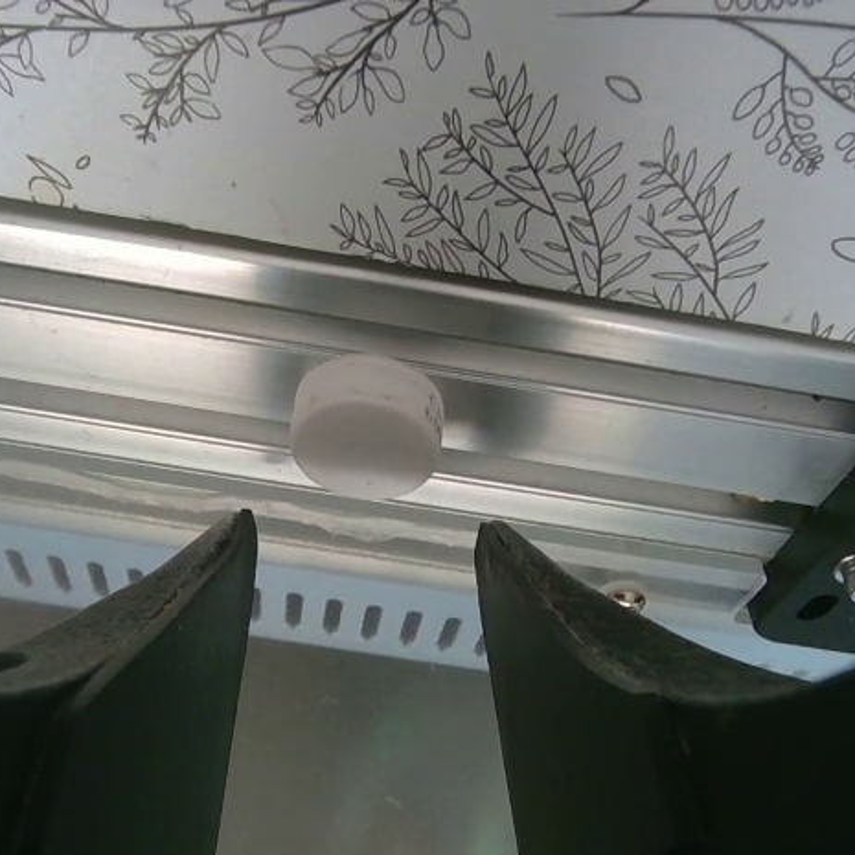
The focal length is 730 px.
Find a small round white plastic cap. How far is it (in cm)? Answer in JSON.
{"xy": [366, 418], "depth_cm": 13.7}
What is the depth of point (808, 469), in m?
0.15
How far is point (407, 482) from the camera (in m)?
0.15
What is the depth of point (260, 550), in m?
0.19
